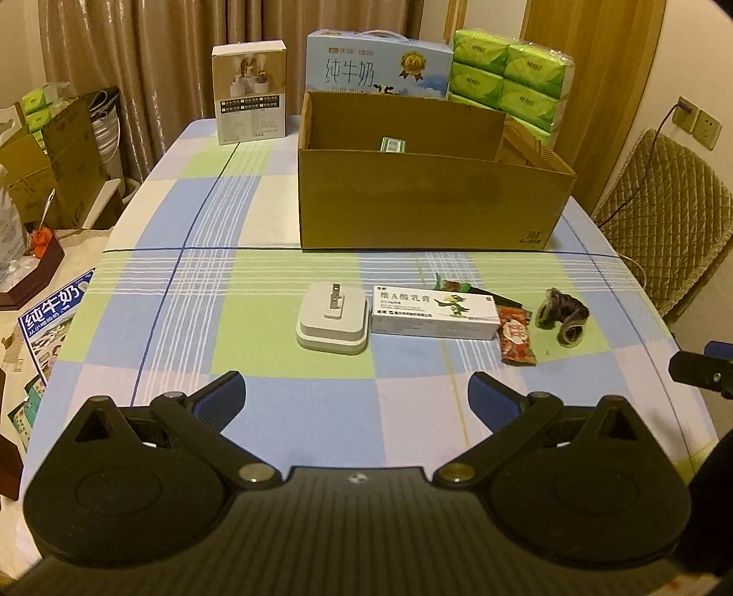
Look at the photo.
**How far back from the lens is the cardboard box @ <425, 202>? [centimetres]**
The cardboard box @ <425, 202> sits about 35.7 centimetres away.

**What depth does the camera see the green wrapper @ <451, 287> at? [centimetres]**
Depth: 35.7 centimetres.

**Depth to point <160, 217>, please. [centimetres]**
I'd estimate 41.6 centimetres.

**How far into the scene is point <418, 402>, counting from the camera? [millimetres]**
I'd say 277 millimetres.

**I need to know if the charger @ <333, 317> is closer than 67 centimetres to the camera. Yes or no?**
Yes

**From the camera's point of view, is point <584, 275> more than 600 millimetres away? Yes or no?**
No

